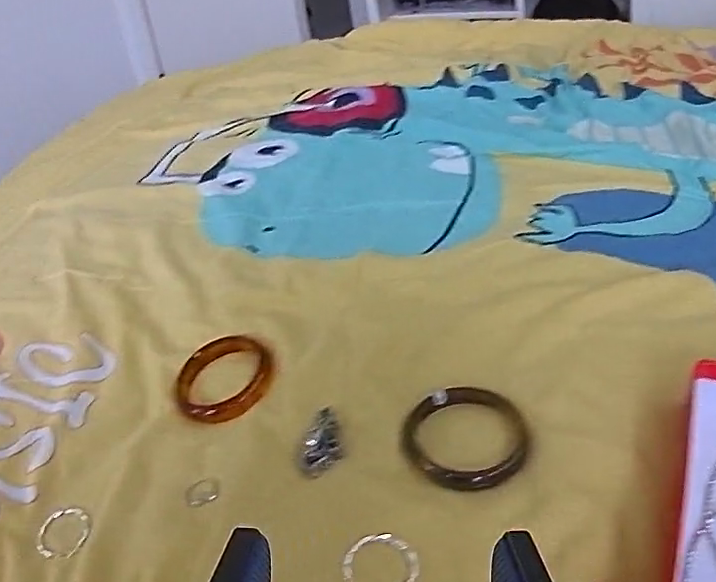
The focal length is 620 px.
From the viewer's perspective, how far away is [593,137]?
657 mm

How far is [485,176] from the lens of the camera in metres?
0.613

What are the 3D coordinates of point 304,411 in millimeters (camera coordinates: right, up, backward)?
(-35, -78, -394)

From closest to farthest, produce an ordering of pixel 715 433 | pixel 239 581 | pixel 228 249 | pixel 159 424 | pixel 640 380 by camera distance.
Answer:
pixel 239 581
pixel 715 433
pixel 640 380
pixel 159 424
pixel 228 249

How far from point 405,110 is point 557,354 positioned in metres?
0.494

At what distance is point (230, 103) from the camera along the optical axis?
3.240 feet

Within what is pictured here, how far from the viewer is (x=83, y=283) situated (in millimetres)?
563

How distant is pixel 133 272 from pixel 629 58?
2.753 ft

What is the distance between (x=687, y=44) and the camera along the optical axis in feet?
3.123

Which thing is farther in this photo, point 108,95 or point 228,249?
point 108,95

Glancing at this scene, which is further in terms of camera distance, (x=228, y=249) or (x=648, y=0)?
(x=648, y=0)

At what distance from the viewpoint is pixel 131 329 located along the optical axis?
0.496m

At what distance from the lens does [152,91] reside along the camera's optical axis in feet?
3.919

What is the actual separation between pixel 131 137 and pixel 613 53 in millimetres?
814

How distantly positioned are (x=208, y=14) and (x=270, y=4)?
12.40 inches

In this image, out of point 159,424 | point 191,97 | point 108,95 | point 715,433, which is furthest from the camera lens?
point 108,95

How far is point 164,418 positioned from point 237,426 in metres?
0.060

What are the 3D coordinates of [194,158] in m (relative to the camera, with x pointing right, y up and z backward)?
(-0.217, 0.181, -0.792)

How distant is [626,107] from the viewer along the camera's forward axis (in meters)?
0.730

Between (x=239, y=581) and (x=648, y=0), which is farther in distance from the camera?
(x=648, y=0)

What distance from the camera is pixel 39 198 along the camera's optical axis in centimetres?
81.0

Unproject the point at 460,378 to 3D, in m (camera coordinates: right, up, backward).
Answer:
(0.067, -0.056, -0.394)

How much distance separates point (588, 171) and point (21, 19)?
6.537ft
